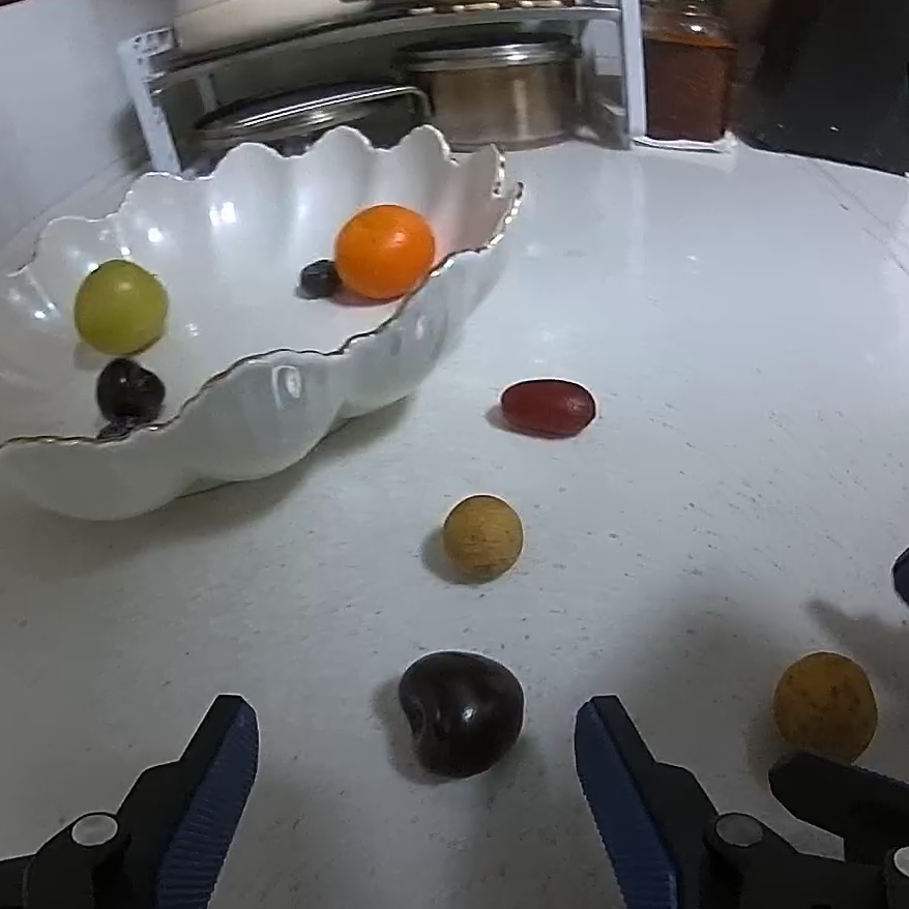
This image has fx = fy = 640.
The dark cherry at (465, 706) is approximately 2.6cm in width.
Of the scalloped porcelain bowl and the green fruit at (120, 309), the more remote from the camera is the green fruit.
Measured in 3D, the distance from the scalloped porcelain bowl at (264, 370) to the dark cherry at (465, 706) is 8.7cm.
